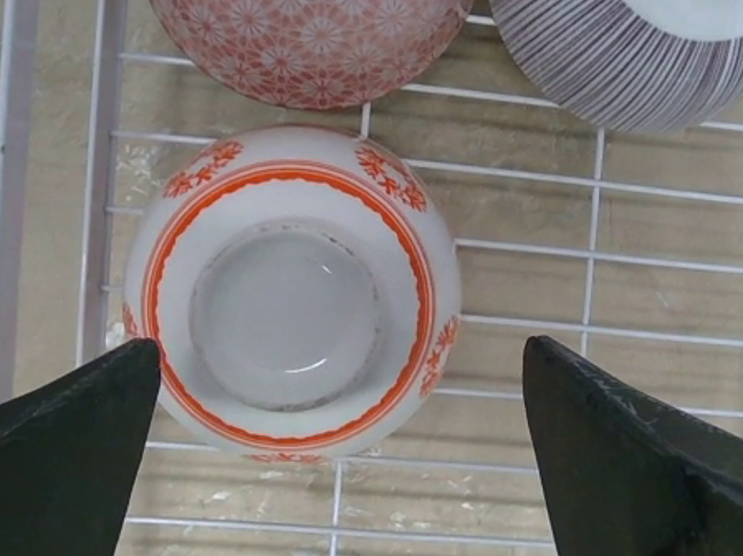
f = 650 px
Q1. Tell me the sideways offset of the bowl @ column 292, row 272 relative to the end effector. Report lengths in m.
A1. left 0.013 m

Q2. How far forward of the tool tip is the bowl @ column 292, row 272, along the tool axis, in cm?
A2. roughly 2.2 cm

